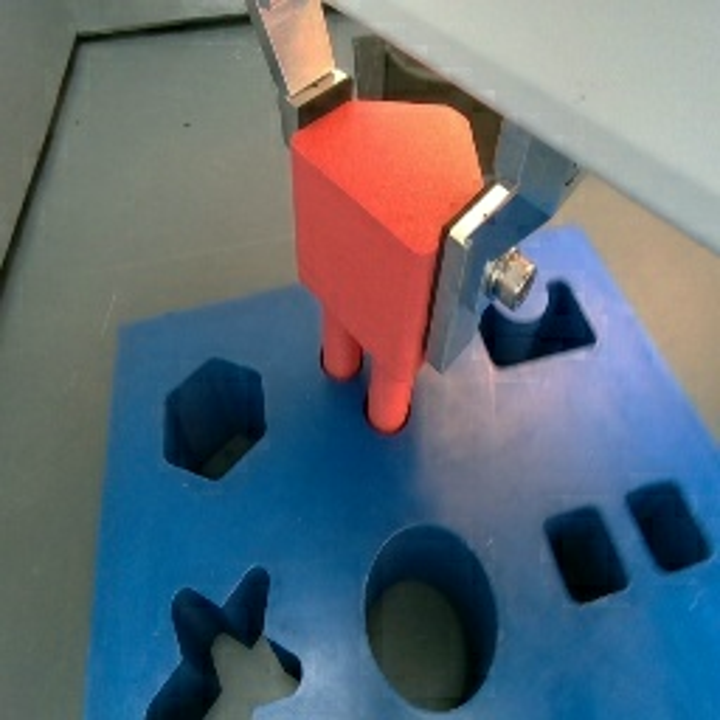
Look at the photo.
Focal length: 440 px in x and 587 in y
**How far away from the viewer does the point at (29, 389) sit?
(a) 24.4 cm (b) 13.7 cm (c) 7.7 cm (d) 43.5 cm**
(a) 24.4 cm

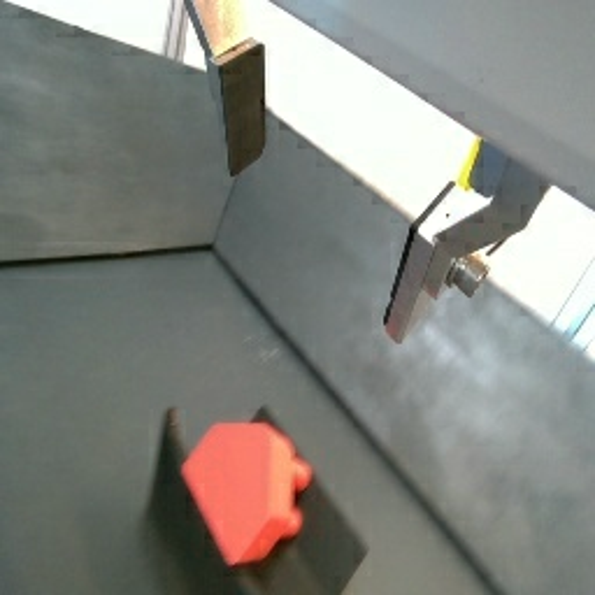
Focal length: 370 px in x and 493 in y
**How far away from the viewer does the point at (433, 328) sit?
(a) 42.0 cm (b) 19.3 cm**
(a) 42.0 cm

